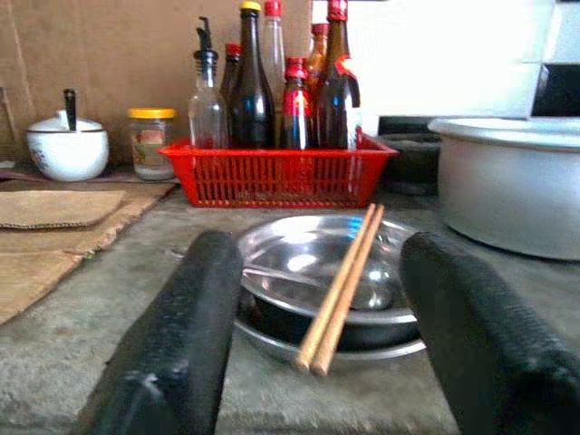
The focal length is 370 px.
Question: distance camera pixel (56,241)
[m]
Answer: It's about 0.378 metres away.

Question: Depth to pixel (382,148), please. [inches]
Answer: Estimated at 20.5 inches.

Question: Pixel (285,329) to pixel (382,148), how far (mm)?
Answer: About 370 millimetres.

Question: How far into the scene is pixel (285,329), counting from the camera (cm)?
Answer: Around 21.3 centimetres.

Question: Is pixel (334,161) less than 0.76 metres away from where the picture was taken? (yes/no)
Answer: Yes

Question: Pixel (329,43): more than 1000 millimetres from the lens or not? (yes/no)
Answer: No

